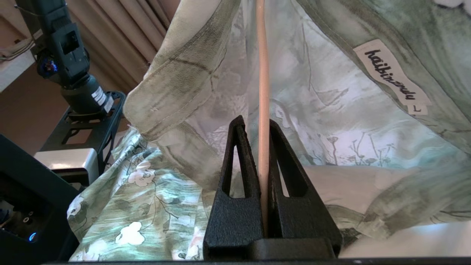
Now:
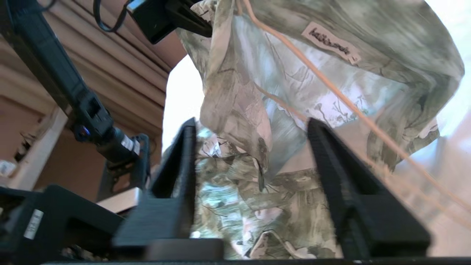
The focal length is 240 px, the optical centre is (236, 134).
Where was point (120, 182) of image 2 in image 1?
[77, 136]
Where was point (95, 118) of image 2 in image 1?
[69, 55]
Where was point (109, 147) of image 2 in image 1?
[75, 93]
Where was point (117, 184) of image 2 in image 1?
[73, 138]
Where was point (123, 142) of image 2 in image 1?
[94, 94]
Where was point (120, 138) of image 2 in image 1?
[92, 88]
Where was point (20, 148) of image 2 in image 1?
out of view
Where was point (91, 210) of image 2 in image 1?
[19, 160]
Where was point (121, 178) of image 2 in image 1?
[80, 132]
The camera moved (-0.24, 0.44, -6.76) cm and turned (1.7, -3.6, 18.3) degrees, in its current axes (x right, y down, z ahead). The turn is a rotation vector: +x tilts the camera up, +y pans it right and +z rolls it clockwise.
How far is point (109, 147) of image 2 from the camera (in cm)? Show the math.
In image 1: (75, 93)
Lens distortion: small
Without the rotation = (75, 93) rotated by (-1.7, 3.6, -18.3) degrees = (93, 150)
Disparity in x = 93 - 109 = -16 px
Pixels from centre = 93 - 236 = -143 px
Depth = (focal length · move right - pixels from centre · move ahead) / disparity = (240 · (-0.24) - (-143) · (-6.76)) / (-16) = (-57.6 - 966.68) / (-16) = -1024.28 / (-16) = 64.0 cm
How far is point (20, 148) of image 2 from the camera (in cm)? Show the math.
In image 1: out of view, so can't triangulate
Estimated depth ≈ 125.2 cm
